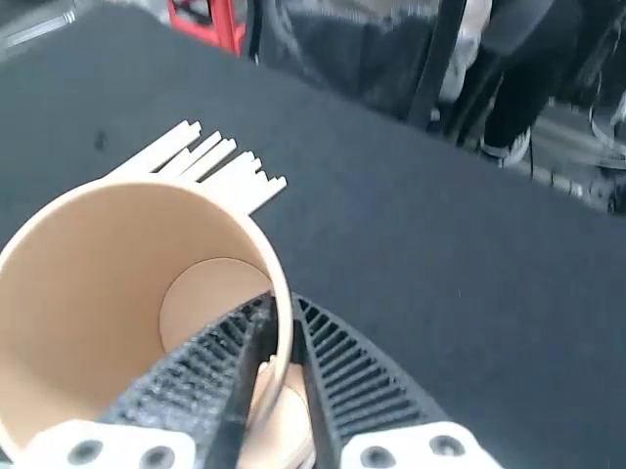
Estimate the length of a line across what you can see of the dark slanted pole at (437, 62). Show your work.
True size ≈ 3.7 cm
Opposite edges: (425, 59), (448, 66)
Size in pixels = sqrt((448 - 425)^2 + (66 - 59)^2) = 24 px
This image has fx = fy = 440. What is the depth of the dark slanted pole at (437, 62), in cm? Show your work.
Distance from the camera = focal length * true size / size in pixels = 440 * 3.7 / 24 = 67.8 cm
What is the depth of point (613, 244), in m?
0.42
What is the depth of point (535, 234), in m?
0.43
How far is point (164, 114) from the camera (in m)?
0.52
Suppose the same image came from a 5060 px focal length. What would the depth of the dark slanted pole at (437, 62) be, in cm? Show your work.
Distance from the camera = focal length * true size / size in pixels = 5060 * 3.7 / 24 = 780.1 cm
